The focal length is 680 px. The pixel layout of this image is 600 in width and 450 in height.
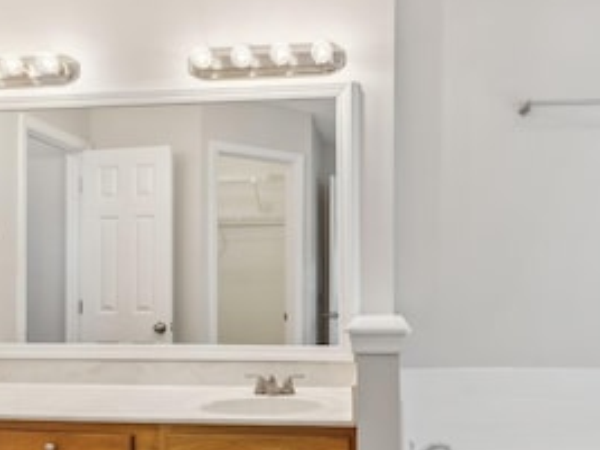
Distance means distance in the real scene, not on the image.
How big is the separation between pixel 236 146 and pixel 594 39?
1396 millimetres

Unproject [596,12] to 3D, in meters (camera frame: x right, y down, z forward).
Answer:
(1.11, -0.78, 2.57)

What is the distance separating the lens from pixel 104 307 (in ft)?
8.77

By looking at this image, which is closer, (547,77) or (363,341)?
(363,341)

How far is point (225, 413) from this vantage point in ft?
7.16

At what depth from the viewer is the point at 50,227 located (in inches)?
108

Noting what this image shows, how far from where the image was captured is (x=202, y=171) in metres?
2.66

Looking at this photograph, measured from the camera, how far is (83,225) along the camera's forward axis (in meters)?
2.70

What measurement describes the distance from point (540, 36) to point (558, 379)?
128cm

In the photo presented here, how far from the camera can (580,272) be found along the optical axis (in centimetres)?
249

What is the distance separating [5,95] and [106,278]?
33.0 inches

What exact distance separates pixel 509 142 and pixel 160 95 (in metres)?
1.34

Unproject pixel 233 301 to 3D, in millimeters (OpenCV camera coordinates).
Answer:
(-246, 295, 2591)

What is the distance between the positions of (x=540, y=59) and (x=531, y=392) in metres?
1.25

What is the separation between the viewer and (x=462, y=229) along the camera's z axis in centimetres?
256

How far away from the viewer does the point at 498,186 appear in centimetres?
256

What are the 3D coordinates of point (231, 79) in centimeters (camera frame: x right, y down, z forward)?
(-25, -54, 267)

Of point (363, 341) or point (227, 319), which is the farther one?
point (227, 319)

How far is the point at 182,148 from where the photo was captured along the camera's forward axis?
2.68m

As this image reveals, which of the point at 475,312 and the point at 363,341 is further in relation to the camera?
the point at 475,312

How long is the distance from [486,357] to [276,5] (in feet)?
5.07
